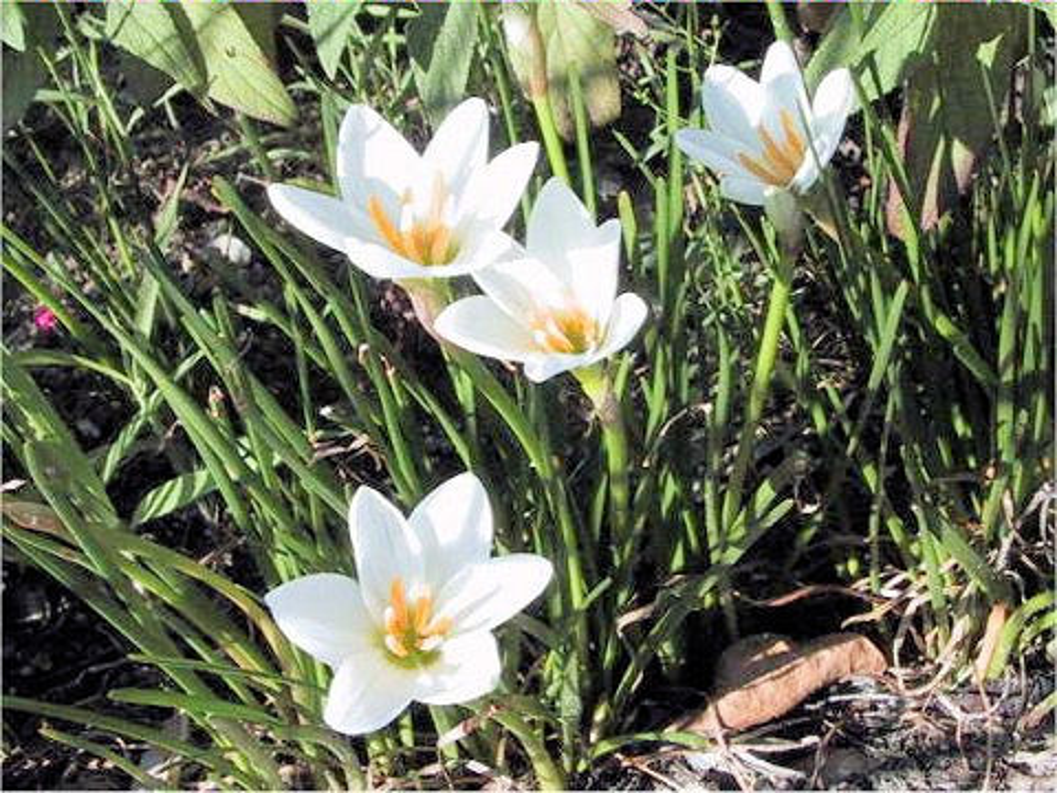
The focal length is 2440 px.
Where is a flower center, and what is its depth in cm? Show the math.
Position in the image: (417, 225)
Opposite edges: (368, 205), (456, 245)
Apparent span = sqrt((456 - 368)^2 + (245 - 205)^2) = 97 px
True span ≈ 2.3 cm
Depth = focal length * true span / apparent span = 2440 * 2.3 / 97 = 57.9 cm
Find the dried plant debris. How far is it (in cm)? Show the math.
Position in the image: (778, 677)
Opposite edges: (672, 725), (873, 644)
Apparent span = sqrt((873 - 672)^2 + (725 - 644)^2) = 217 px
True span ≈ 6.0 cm
Depth = focal length * true span / apparent span = 2440 * 6.0 / 217 = 67.5 cm
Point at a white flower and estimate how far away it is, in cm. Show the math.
Position in the image: (410, 606)
Opposite edges: (324, 710), (489, 531)
Apparent span = sqrt((489 - 324)^2 + (710 - 531)^2) = 243 px
True span ≈ 5.5 cm
Depth = focal length * true span / apparent span = 2440 * 5.5 / 243 = 55.2 cm
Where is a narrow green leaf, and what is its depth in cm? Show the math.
Position in the image: (172, 496)
Opposite edges: (131, 520), (212, 476)
Apparent span = sqrt((212 - 131)^2 + (520 - 476)^2) = 92 px
True span ≈ 2.6 cm
Depth = focal length * true span / apparent span = 2440 * 2.6 / 92 = 69.0 cm
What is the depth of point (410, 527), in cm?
55.8
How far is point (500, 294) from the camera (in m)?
0.568
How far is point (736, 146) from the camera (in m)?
0.589
